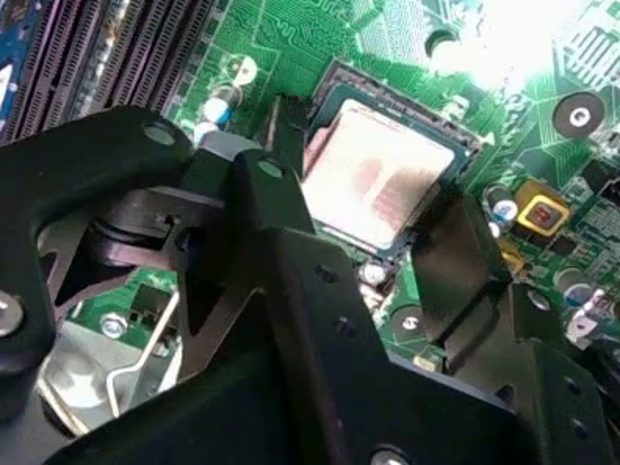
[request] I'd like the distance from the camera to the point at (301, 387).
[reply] 2.9 in.
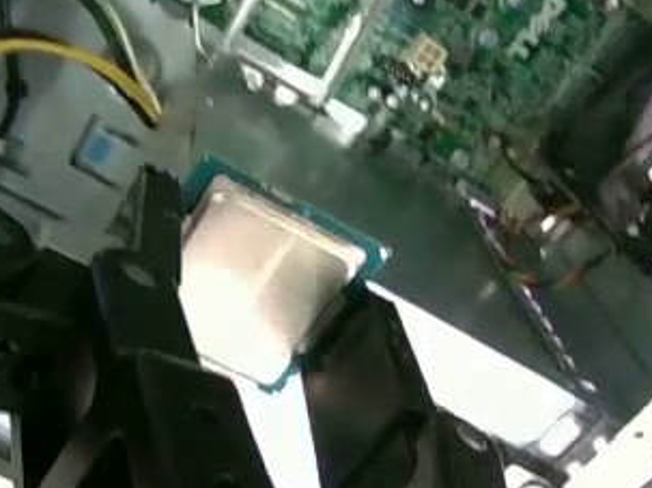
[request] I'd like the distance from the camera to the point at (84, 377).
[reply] 4.0 in.
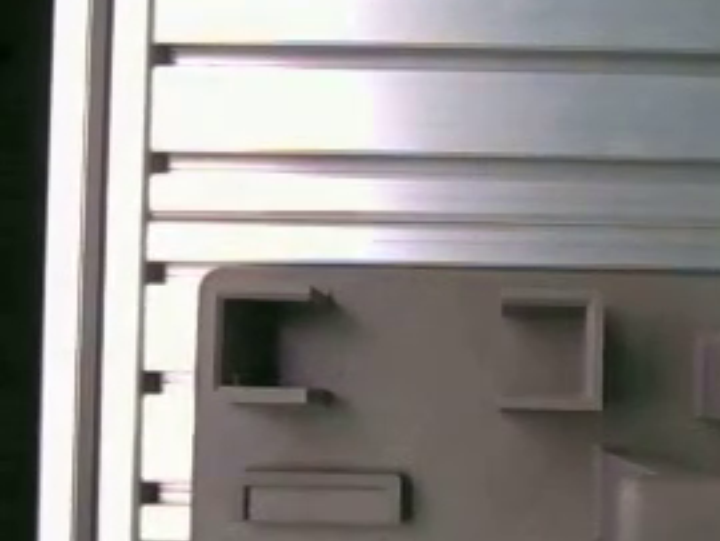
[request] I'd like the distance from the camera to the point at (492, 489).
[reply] 14.4 in.
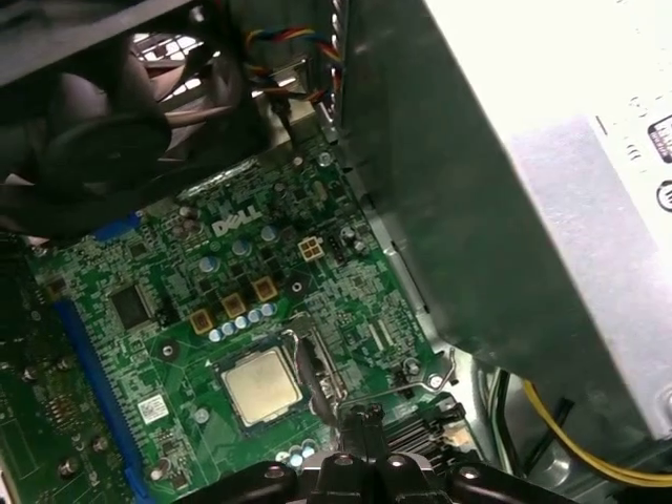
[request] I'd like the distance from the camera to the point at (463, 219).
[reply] 4.8 in.
